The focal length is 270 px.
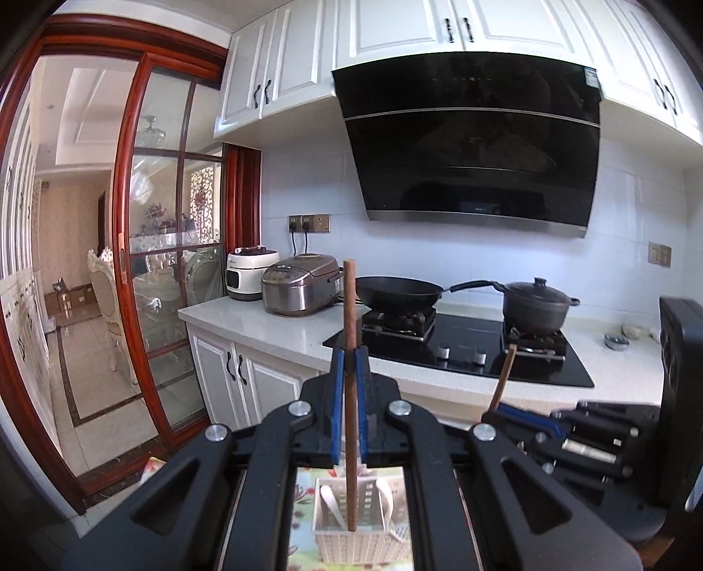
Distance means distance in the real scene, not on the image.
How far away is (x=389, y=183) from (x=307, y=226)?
1.812ft

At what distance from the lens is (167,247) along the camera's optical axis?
112.9cm

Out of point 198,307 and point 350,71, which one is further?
point 198,307

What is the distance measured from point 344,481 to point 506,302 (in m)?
0.69

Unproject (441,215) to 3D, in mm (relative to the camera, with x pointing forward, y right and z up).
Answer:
(1058, 377, 306)

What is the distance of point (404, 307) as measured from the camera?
2.652ft

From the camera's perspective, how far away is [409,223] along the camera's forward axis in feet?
3.69

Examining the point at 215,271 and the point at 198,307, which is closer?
the point at 198,307

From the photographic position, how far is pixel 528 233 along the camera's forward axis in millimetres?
904

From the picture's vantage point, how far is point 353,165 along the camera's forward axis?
1188 mm

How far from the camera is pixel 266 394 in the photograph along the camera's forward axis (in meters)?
0.91

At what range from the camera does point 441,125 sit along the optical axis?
72.5 centimetres

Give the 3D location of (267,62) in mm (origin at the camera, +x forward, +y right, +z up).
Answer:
(861, -376, 1022)

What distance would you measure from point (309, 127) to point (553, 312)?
47.57 inches

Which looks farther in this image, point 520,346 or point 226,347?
point 226,347

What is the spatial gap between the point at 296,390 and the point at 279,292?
374 millimetres

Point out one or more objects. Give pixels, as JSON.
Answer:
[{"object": "white perforated utensil basket", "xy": [333, 540]}, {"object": "brown wooden chopstick", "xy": [350, 395]}]

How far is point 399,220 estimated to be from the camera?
3.750ft
